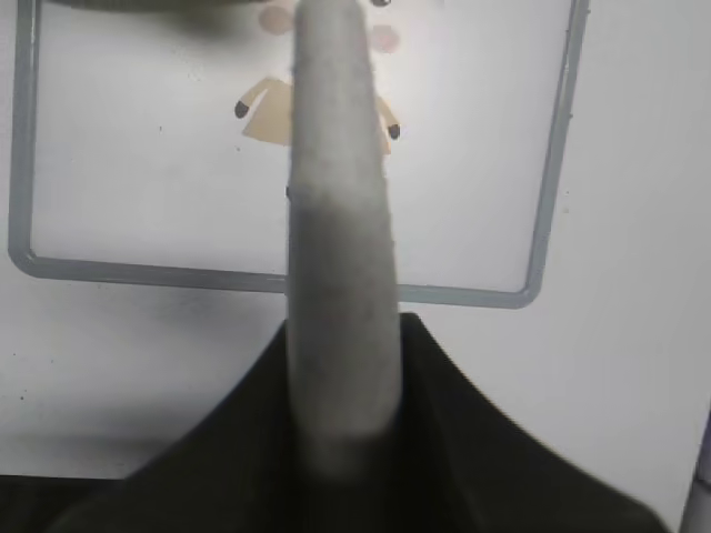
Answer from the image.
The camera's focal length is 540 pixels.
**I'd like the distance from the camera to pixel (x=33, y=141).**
About 21.0 centimeters

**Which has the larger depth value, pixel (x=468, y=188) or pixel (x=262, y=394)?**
Pixel (x=468, y=188)

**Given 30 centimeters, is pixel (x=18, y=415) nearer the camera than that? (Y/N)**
Y

